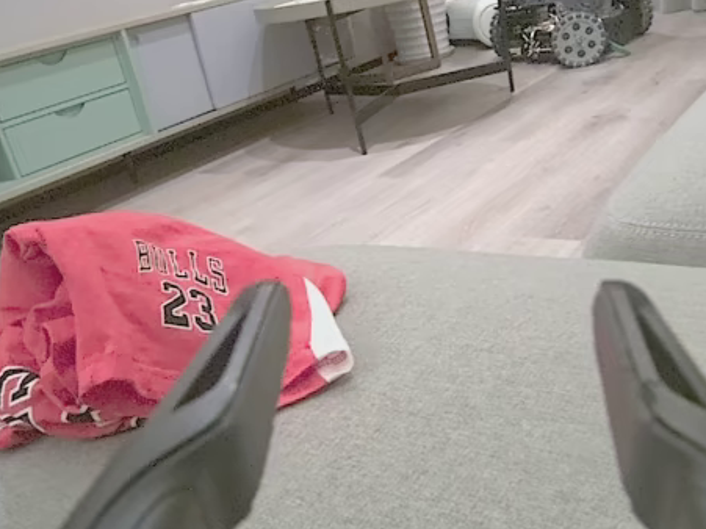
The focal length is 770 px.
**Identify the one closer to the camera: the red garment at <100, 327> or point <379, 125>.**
The red garment at <100, 327>

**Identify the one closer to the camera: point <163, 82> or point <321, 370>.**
Point <321, 370>

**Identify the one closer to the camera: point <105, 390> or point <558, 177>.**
Point <105, 390>

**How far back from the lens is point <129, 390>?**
15.3 inches

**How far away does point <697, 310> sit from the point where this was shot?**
16.1 inches

